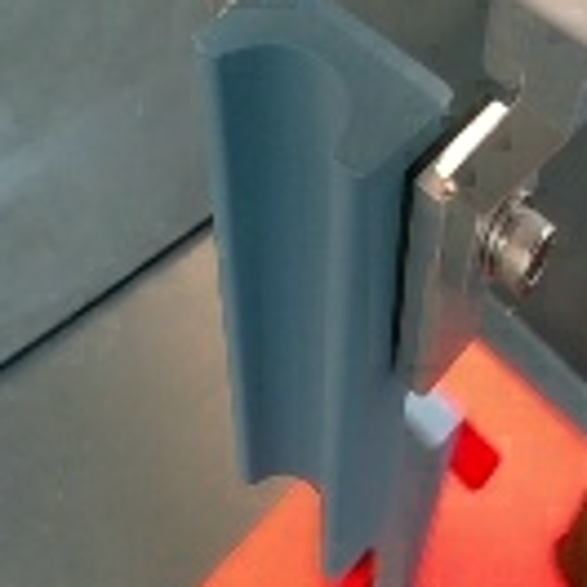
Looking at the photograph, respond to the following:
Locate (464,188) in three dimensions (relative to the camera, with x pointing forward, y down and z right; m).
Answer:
(0.110, -0.012, 0.027)

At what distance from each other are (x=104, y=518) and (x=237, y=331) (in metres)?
0.252

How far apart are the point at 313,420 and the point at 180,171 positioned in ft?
1.113

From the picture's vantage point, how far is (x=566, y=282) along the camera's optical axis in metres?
0.424

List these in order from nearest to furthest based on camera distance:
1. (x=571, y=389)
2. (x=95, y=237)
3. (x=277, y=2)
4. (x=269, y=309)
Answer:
1. (x=277, y=2)
2. (x=269, y=309)
3. (x=571, y=389)
4. (x=95, y=237)

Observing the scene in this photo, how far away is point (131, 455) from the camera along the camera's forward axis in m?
0.396

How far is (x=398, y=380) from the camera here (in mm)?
145

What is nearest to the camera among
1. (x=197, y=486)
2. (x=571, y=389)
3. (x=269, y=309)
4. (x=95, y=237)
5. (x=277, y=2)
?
(x=277, y=2)

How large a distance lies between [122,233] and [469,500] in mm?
261

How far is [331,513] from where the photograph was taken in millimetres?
158

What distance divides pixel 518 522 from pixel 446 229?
0.242m

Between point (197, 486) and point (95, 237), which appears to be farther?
point (95, 237)

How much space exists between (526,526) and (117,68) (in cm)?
33.3

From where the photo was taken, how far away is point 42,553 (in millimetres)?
363

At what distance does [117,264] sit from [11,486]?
0.129m

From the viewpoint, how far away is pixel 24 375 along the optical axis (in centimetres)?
42.5

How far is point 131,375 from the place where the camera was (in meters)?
0.426

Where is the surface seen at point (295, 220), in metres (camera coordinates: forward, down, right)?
(0.139, -0.011, 0.001)

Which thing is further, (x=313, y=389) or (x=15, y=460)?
(x=15, y=460)

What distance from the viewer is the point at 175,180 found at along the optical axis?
484 mm

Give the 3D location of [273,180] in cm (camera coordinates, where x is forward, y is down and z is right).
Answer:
(13.7, -1.6, -0.4)

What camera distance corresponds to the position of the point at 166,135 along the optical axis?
484 mm

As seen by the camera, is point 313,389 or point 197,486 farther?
point 197,486
